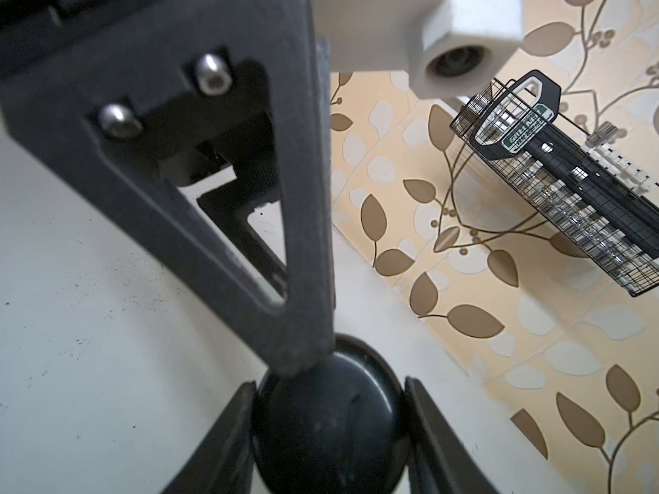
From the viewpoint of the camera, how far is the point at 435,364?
57.4 centimetres

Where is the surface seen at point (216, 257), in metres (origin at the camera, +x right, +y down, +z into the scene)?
(-0.026, 0.002, 0.065)

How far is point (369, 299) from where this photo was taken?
1.949 feet

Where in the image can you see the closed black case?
(329, 431)

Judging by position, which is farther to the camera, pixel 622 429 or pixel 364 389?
pixel 622 429

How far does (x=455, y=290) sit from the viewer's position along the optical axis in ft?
2.177

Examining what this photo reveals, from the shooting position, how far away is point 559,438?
0.597m

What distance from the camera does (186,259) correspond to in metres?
0.063

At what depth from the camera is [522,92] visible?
1.434 ft

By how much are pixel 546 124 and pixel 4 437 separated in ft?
2.164

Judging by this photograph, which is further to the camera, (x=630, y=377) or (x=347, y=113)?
(x=347, y=113)

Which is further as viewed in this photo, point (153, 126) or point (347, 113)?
point (347, 113)

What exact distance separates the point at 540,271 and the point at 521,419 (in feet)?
1.025

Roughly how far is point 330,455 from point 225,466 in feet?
0.103

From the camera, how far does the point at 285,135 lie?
0.061 m

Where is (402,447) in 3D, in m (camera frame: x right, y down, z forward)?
(0.021, 0.054, 0.082)

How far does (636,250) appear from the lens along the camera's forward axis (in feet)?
1.282

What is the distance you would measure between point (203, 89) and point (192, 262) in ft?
0.117
